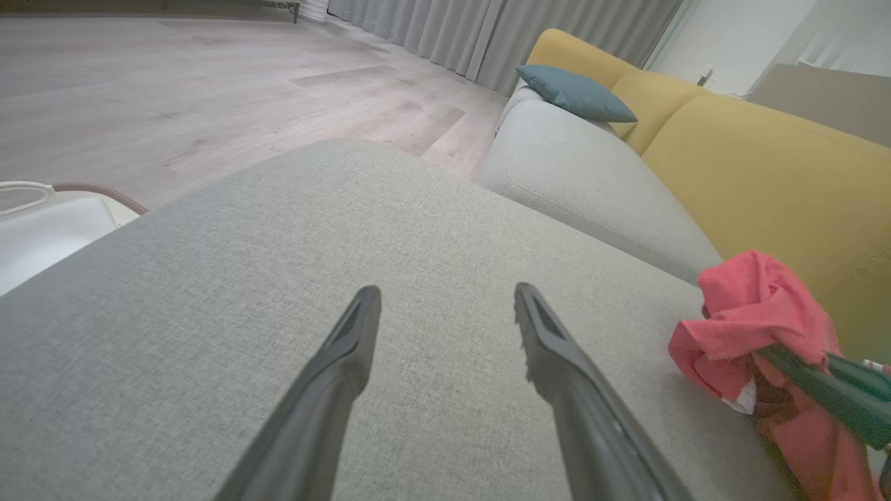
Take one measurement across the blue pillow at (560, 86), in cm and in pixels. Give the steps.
Physical size ~ 64.5 cm
Opposite edges: (518, 66), (635, 121)
Apparent size = sqrt((635 - 518)**2 + (121 - 66)**2) = 129 px
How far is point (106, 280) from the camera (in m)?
0.190
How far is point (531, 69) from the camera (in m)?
1.710
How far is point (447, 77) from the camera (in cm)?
302.3
